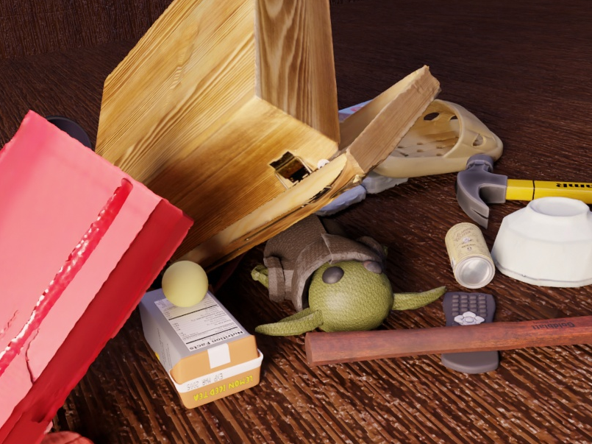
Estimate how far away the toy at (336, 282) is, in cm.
63.4
